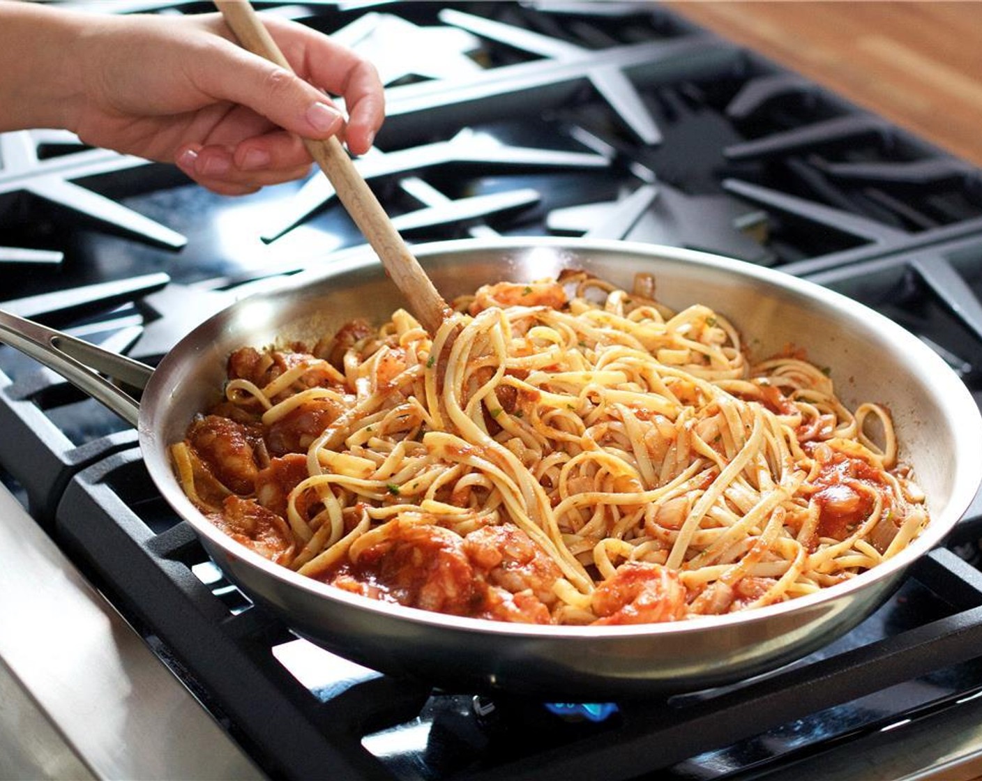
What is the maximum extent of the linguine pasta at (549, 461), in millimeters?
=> 254
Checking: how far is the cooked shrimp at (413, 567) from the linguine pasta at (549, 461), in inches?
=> 2.9
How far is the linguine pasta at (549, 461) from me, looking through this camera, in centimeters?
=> 67.5
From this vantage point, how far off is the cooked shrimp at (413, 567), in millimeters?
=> 625
